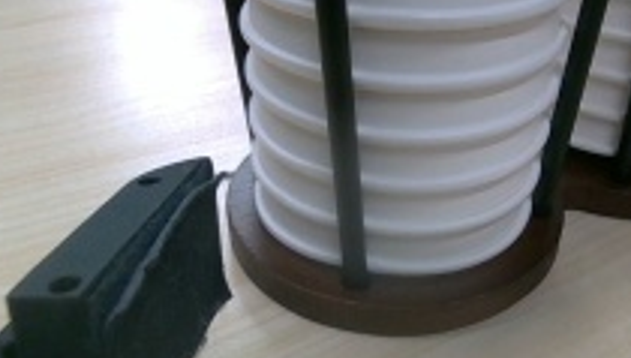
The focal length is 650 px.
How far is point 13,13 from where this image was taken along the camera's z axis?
383mm

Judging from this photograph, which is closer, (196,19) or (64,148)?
(64,148)

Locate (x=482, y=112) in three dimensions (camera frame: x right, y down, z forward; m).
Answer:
(0.040, -0.016, 0.151)

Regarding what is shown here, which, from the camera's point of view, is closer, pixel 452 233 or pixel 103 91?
pixel 452 233

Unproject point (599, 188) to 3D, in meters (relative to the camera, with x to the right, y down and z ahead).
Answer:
(0.096, 0.003, 0.210)

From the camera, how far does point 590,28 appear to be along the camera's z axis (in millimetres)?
164

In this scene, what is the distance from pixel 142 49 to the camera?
340 millimetres

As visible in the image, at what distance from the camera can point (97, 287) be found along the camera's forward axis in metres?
0.070

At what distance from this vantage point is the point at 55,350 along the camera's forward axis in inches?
2.71

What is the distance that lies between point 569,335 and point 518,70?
76 mm

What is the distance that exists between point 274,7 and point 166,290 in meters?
0.087

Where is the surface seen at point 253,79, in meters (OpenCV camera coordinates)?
(-0.015, -0.026, 0.172)

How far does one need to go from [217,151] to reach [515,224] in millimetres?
123

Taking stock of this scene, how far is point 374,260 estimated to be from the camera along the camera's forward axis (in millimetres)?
175

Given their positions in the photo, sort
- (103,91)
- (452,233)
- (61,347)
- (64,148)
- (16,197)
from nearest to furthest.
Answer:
(61,347)
(452,233)
(16,197)
(64,148)
(103,91)

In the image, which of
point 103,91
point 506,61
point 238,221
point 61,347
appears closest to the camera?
point 61,347

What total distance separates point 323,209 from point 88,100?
6.36 inches

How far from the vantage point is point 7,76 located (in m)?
0.315

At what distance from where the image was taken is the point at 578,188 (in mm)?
213

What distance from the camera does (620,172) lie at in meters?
0.207

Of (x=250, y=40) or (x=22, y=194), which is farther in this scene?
(x=22, y=194)

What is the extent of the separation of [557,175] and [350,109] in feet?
0.263

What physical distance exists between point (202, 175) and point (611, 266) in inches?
5.88
